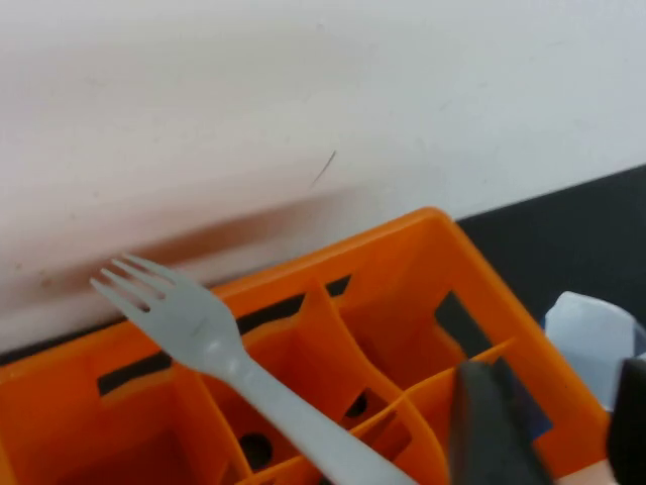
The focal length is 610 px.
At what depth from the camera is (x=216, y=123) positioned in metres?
0.263

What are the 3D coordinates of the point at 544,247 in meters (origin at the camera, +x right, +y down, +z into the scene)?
(0.206, -0.003, 0.561)

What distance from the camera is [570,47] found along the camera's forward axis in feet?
1.064

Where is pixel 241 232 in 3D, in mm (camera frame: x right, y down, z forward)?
(-45, -10, 352)

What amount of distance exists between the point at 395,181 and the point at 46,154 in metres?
0.205

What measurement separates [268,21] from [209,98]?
4.1cm

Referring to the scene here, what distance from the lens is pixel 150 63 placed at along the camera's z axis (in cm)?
22.2

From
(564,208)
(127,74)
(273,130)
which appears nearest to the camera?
(127,74)

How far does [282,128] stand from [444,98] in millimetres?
91

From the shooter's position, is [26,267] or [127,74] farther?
[26,267]

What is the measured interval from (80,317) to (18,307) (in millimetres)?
40

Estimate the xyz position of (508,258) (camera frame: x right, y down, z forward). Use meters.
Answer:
(0.168, 0.007, 0.544)

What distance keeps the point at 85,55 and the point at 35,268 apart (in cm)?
13.1

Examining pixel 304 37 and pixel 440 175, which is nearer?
pixel 304 37

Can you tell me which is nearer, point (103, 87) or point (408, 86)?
point (103, 87)

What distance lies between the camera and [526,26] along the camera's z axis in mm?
292

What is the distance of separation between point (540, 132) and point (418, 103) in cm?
13.0

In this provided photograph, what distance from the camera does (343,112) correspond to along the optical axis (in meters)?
0.293

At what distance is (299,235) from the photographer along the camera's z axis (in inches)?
15.22

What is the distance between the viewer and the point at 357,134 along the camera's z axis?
1.029 ft

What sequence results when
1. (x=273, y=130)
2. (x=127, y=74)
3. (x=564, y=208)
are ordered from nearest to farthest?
(x=127, y=74), (x=273, y=130), (x=564, y=208)

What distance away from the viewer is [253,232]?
14.12 inches

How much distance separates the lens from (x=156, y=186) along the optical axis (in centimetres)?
28.3
